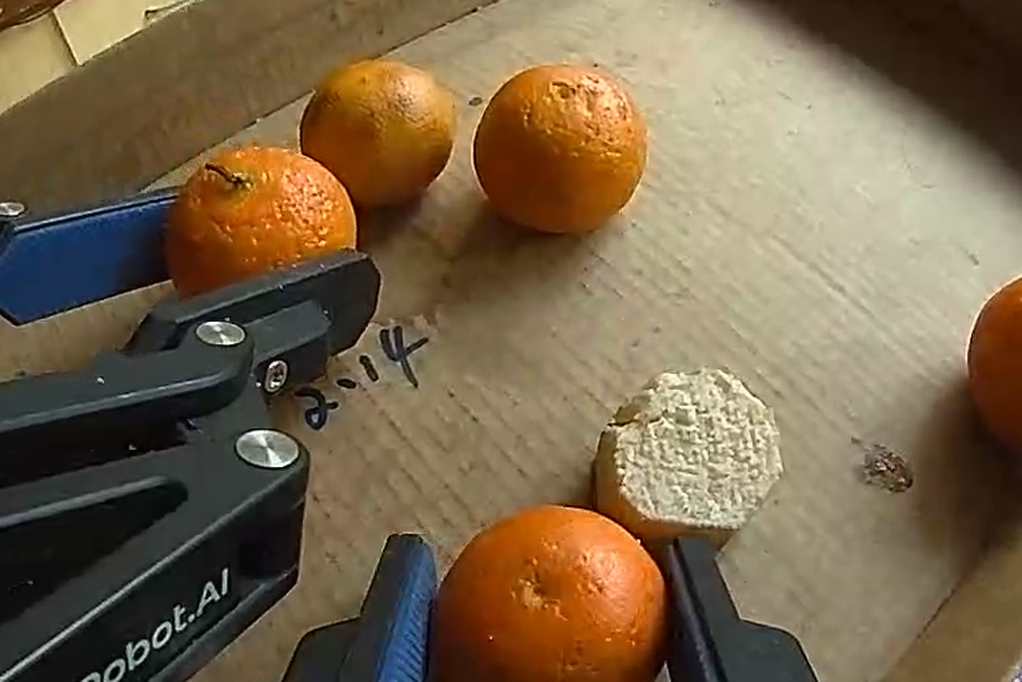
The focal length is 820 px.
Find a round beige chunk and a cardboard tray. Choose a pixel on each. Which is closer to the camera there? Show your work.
Round beige chunk: at (689, 458), depth ~ 12.7 cm
Cardboard tray: at (889, 126), depth ~ 19.9 cm
Compare the depths: 12.7 < 19.9
Answer: round beige chunk
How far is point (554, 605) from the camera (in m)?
0.103
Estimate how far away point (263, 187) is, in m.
0.139
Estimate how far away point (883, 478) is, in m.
0.143
